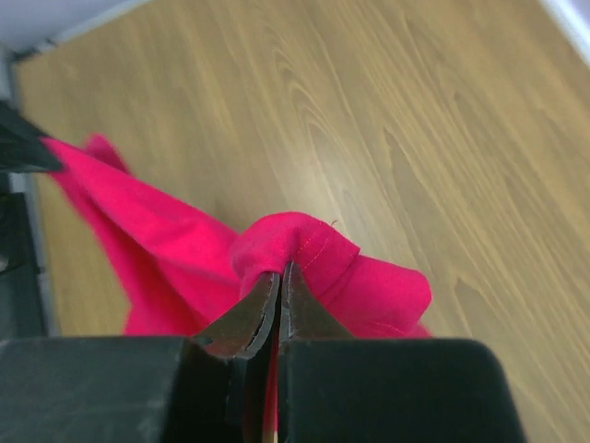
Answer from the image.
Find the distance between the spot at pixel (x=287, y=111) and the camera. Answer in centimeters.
45.9 centimeters
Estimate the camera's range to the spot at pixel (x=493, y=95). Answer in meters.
0.414 meters
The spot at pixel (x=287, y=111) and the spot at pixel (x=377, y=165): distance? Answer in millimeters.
135 millimeters
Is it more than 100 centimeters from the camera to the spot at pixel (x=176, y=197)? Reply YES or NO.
NO
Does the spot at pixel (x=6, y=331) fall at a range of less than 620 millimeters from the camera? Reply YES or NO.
YES
